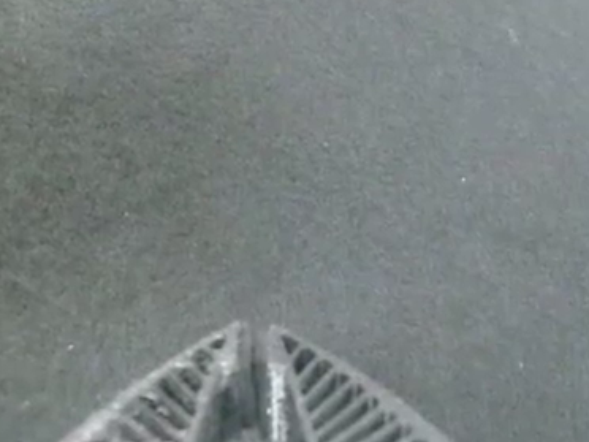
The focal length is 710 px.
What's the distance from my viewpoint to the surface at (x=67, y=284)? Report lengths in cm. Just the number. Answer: 18.7
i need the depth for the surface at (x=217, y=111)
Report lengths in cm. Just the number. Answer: 23.3
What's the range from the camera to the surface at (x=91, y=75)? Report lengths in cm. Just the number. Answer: 22.5
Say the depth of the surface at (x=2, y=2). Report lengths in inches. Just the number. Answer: 9.1
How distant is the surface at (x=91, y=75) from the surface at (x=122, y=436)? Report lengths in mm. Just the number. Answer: 147
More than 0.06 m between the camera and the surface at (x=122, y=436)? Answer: yes
